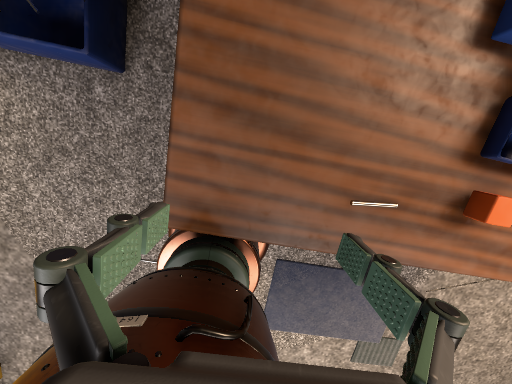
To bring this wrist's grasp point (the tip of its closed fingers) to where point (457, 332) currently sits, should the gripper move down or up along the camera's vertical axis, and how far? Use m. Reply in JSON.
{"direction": "down", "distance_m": 0.028}

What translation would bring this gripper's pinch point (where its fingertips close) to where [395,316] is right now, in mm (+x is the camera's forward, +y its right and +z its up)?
(-60, 72, -32)

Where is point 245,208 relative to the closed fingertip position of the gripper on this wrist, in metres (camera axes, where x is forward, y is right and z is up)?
(0.284, -0.023, -0.003)

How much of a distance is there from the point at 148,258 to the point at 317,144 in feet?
4.046

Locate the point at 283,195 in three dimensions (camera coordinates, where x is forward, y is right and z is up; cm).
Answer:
(44.7, 5.9, -0.8)

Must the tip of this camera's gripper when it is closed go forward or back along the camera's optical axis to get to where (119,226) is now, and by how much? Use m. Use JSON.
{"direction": "back", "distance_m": 0.053}

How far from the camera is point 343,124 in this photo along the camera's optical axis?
41.4cm

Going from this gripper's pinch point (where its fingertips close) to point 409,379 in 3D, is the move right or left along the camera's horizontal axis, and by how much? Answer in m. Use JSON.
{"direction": "right", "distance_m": 0.047}

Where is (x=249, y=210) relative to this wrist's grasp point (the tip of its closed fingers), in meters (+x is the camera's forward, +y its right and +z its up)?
(0.286, -0.015, -0.008)

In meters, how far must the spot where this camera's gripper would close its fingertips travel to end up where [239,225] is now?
0.299

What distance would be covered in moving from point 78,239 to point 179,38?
1338 millimetres

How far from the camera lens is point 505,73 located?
0.399 m

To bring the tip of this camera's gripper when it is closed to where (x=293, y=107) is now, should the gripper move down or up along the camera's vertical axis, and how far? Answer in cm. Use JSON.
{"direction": "up", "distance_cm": 19.6}

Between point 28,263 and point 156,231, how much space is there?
172.6 cm

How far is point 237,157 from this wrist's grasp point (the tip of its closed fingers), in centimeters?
27.8

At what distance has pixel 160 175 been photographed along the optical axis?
1126 mm

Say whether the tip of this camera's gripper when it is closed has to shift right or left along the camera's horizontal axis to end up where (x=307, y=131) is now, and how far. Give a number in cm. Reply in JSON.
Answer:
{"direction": "right", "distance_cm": 10.2}

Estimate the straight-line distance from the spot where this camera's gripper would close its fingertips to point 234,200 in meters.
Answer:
0.283

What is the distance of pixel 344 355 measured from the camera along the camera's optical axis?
58.76 inches

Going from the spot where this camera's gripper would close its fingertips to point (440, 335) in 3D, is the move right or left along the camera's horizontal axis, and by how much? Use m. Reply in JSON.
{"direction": "right", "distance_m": 0.071}
